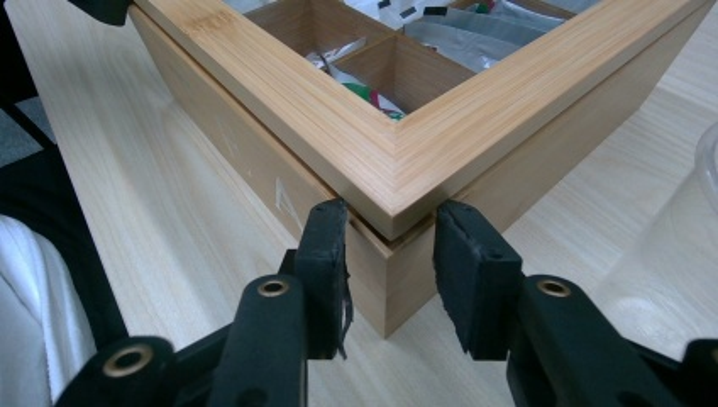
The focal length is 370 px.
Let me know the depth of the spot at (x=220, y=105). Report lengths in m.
It's 0.168 metres away.
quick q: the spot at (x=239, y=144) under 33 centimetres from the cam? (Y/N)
Y
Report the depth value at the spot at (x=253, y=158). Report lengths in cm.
Around 17.4 centimetres.
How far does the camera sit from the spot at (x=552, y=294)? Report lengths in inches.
About 2.6 inches.
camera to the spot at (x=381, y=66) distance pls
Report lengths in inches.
Roughly 7.4 inches.
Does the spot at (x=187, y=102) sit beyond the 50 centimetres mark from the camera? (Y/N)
N
